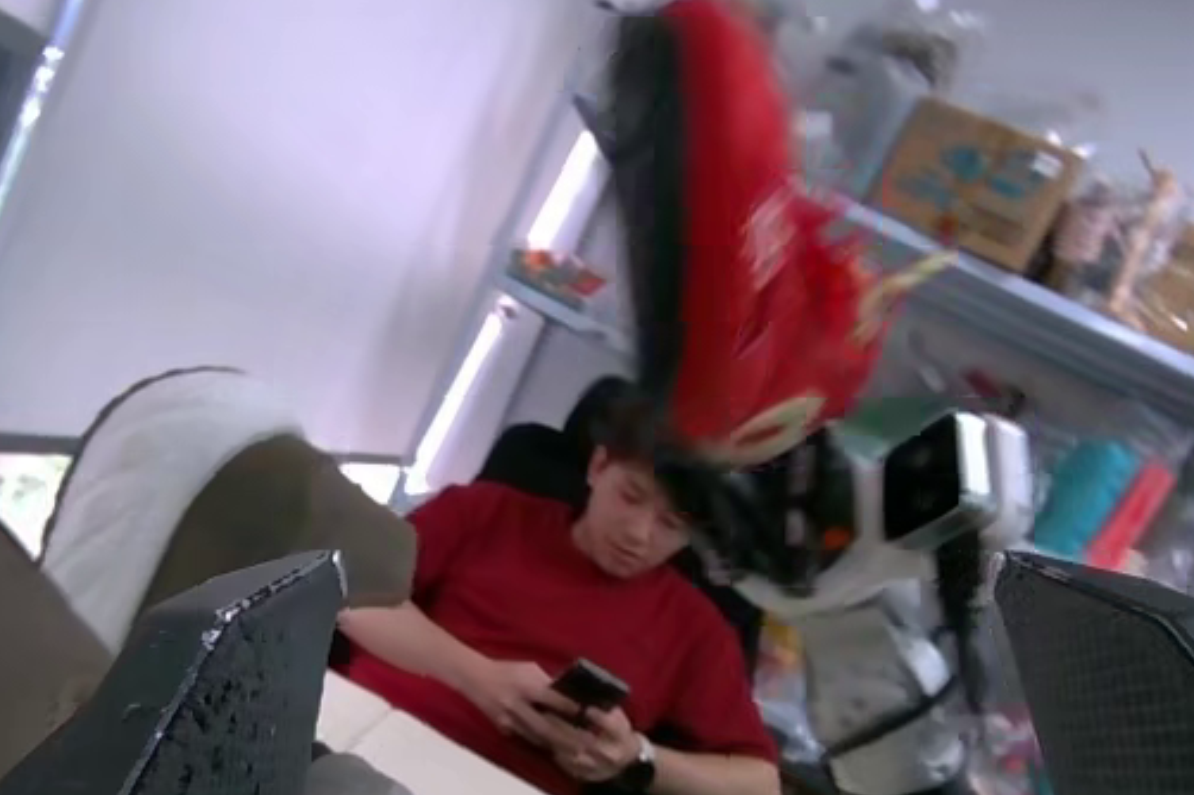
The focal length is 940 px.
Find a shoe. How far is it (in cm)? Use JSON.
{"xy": [193, 481], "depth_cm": 28.9}
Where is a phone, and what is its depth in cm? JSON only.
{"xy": [586, 684], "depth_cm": 102.2}
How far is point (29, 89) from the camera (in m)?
0.950
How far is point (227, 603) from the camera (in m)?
0.077
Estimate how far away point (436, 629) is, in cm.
110.5
